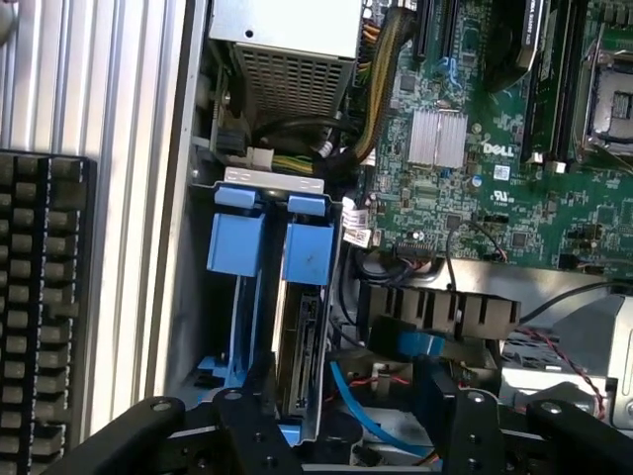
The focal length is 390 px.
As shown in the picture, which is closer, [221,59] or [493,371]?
[221,59]

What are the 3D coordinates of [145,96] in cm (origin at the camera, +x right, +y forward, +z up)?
(-14.4, 32.7, 12.3)

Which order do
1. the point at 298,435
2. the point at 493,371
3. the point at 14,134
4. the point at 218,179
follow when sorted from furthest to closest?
1. the point at 14,134
2. the point at 493,371
3. the point at 218,179
4. the point at 298,435

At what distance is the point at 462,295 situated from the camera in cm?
25.4

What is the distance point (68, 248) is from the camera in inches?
11.63

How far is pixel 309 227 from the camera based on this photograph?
176mm

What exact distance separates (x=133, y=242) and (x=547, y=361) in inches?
13.13

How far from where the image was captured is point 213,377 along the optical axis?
8.41 inches

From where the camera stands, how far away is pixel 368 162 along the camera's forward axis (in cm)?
26.2

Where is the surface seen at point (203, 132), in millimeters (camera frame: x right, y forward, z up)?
(-53, 182, 52)

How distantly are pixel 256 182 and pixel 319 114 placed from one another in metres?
0.094

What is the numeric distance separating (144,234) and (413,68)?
0.863 ft

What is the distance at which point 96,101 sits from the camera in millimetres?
324

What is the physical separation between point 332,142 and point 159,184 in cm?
15.1

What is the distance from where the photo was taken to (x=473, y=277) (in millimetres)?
336

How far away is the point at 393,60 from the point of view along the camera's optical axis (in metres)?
0.233

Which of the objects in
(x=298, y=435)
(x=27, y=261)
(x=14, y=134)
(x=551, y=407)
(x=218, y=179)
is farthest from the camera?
(x=14, y=134)

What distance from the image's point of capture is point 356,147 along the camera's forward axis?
0.793ft

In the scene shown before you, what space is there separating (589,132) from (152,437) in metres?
0.381

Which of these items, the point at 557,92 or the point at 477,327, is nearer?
the point at 477,327

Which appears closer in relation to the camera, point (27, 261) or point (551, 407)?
point (551, 407)

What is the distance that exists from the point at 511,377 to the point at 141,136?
0.335 meters

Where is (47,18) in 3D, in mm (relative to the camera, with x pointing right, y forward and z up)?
(-222, 320, 186)
